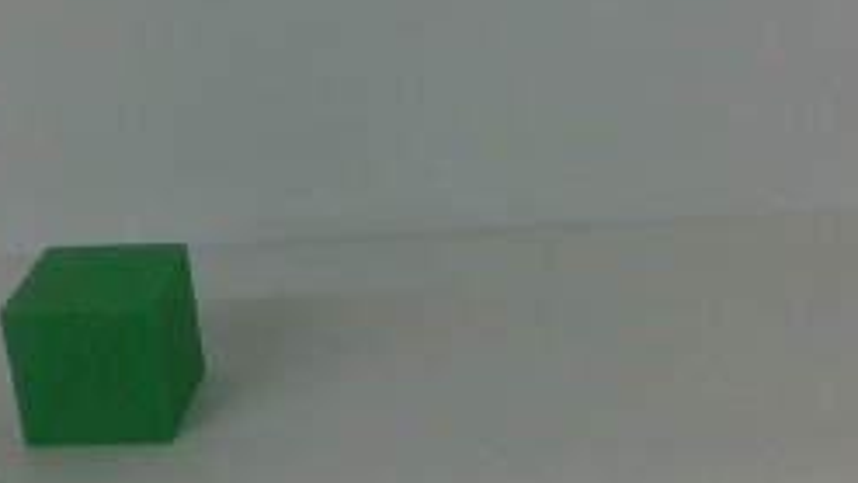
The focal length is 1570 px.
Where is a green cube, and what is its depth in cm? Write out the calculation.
Pixel: (99, 314)
Opposite edges: (98, 249), (107, 444)
Apparent size = sqrt((107 - 98)^2 + (444 - 249)^2) = 195 px
Real size: about 6.8 cm
Distance = focal length * real size / apparent size = 1570 * 6.8 / 195 = 54.7 cm
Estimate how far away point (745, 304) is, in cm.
58.9
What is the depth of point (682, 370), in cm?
54.8
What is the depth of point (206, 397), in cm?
55.5
